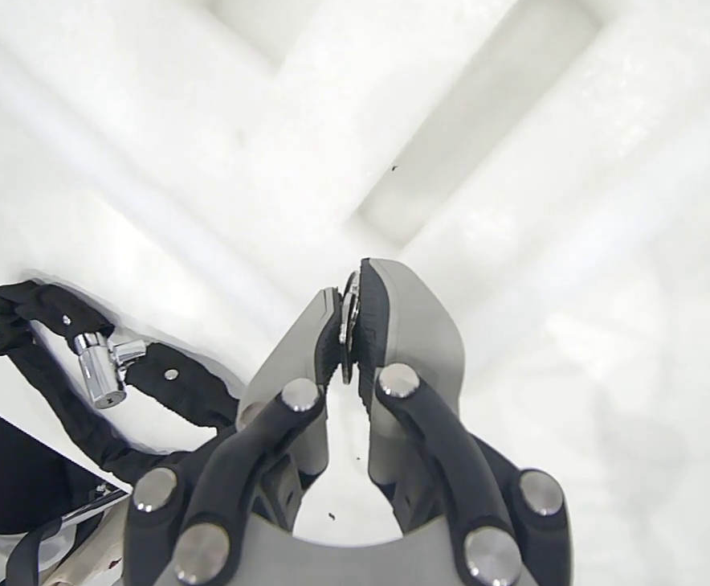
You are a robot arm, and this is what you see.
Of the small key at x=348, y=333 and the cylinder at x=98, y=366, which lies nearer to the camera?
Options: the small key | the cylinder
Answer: the small key
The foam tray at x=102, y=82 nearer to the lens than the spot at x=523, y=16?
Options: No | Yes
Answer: No
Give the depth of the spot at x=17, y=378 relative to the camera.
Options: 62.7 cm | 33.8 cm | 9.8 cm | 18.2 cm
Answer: 33.8 cm
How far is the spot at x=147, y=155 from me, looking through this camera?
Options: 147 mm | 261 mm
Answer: 147 mm
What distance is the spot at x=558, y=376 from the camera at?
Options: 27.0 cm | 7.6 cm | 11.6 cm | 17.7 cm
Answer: 17.7 cm
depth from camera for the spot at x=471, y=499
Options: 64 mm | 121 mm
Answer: 64 mm
